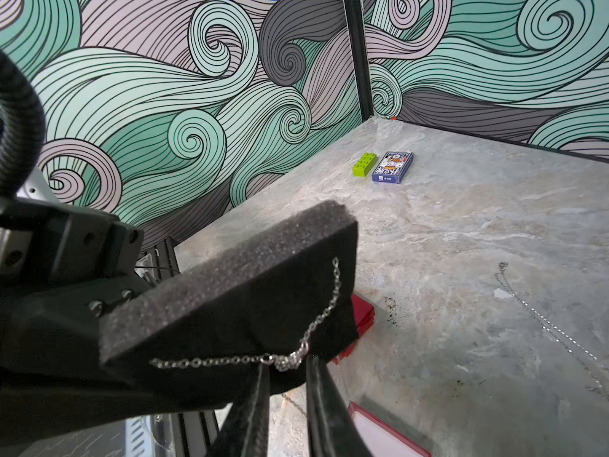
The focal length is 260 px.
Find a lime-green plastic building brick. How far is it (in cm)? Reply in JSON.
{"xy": [364, 164], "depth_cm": 62.8}
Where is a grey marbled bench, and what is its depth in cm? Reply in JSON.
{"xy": [502, 206], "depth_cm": 43.3}
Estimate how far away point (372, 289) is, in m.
0.406
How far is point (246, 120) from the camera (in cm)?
70.8
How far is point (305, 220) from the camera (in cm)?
7.8
